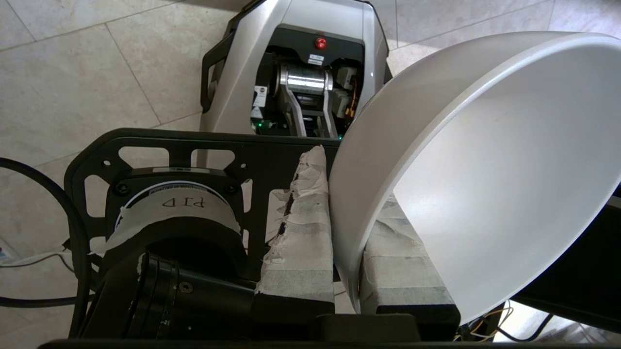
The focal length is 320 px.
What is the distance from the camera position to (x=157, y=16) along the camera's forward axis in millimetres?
920

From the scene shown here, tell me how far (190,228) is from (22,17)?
1.056 metres

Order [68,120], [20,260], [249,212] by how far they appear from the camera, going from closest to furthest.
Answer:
[249,212] → [68,120] → [20,260]

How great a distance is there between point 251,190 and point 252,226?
0.035 metres

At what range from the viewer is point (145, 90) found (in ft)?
3.360

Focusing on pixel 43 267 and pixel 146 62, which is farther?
pixel 43 267

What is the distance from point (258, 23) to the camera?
2.558 ft

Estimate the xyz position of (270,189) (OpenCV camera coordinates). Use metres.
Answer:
(-0.035, 0.010, 0.287)

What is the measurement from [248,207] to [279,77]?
70.7 cm

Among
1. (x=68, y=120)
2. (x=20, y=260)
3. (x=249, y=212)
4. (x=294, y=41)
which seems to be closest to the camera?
(x=249, y=212)

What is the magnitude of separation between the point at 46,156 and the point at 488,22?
168.7 centimetres

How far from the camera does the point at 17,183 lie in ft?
3.489

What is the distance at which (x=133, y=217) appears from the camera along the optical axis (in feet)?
0.636

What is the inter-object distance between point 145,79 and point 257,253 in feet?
3.031

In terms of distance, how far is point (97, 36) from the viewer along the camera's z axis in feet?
2.973

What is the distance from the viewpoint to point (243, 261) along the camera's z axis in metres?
0.208

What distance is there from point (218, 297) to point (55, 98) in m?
1.132

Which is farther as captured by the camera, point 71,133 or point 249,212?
point 71,133

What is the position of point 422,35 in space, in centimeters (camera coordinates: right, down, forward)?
(42.8, -54.2, 119.4)

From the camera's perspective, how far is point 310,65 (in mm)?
944

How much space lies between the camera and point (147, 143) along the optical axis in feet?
0.800

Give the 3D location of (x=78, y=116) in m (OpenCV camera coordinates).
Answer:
(-0.741, -0.197, 1.010)

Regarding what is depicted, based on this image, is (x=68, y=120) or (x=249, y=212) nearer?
(x=249, y=212)
